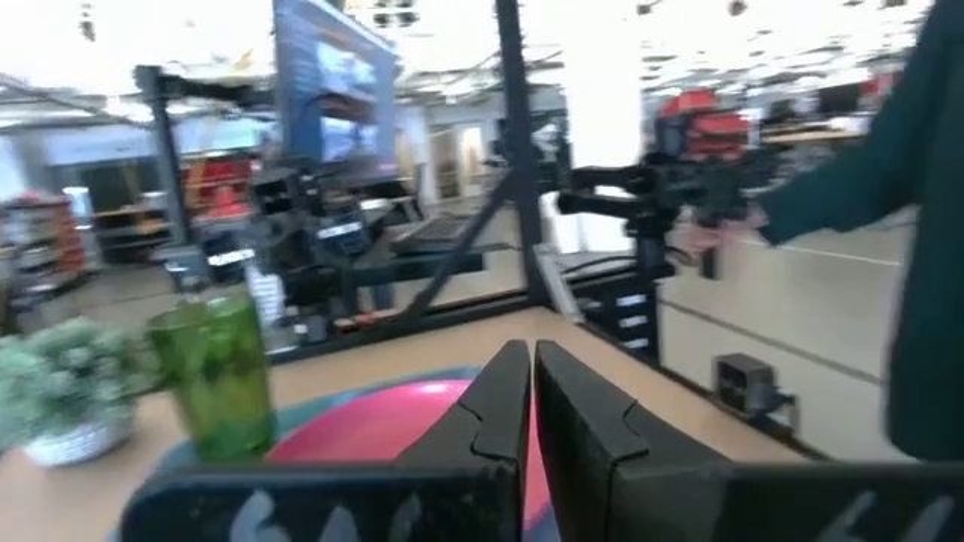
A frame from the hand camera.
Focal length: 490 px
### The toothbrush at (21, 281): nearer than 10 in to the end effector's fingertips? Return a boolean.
Not in this picture

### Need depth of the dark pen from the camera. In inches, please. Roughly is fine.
Dark pen not found

### Do we move right or left to line up with the cup at (220, 378)?
left

